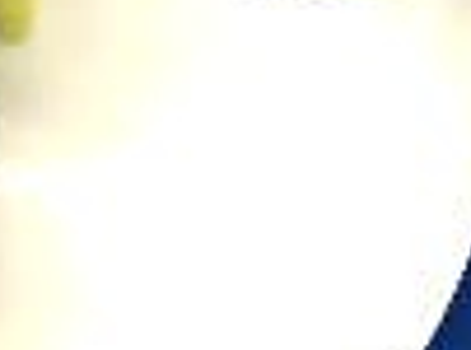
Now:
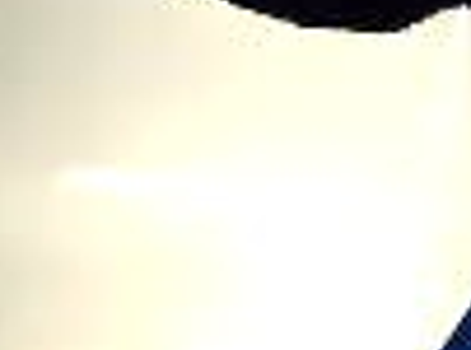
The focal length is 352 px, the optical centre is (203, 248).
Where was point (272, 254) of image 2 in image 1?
out of view
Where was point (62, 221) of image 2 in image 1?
out of view
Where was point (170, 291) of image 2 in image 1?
out of view
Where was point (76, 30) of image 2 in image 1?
out of view
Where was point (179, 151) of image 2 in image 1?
out of view
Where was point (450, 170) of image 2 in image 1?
out of view
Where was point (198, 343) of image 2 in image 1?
out of view
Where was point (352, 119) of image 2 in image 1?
out of view
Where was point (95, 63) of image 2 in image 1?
out of view
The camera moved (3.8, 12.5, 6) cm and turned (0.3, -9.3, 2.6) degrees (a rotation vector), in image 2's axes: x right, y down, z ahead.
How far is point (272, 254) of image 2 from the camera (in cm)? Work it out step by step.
In image 1: out of view, so can't triangulate
Depth by eye ≈ 14.5 cm
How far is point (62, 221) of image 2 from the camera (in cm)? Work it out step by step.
In image 1: out of view, so can't triangulate
Depth by eye ≈ 11.3 cm
